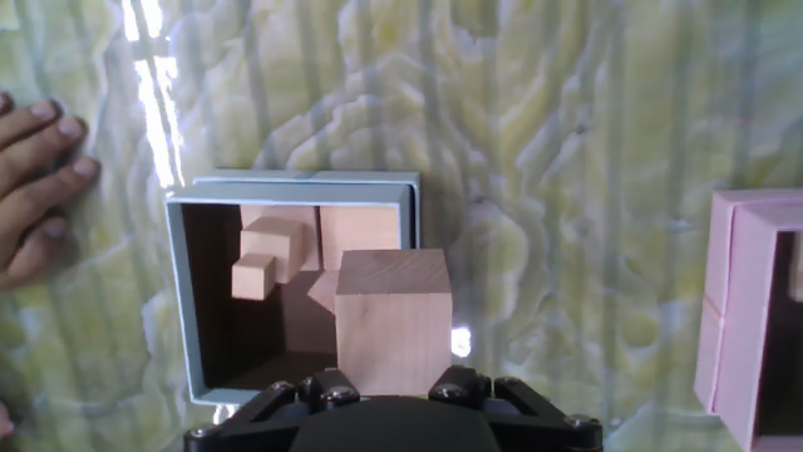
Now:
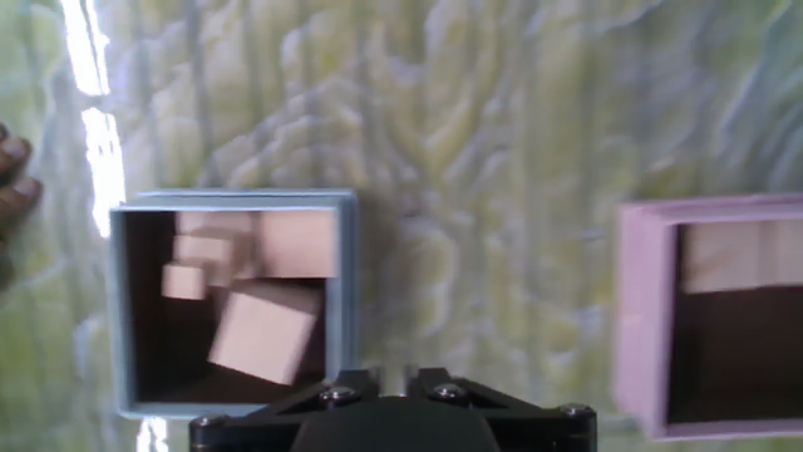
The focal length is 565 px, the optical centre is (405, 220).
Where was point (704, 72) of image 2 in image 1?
out of view
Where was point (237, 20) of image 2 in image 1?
out of view
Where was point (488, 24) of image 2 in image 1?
out of view
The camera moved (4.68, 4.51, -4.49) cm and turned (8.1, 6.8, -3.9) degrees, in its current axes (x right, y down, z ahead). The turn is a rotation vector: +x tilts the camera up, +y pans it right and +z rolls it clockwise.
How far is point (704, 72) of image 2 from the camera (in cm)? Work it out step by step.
Match in image 1: out of view, so can't triangulate
Depth by eye ~ 42.3 cm
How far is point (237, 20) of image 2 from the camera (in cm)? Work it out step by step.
Match in image 1: out of view, so can't triangulate
Depth by eye ~ 42.3 cm
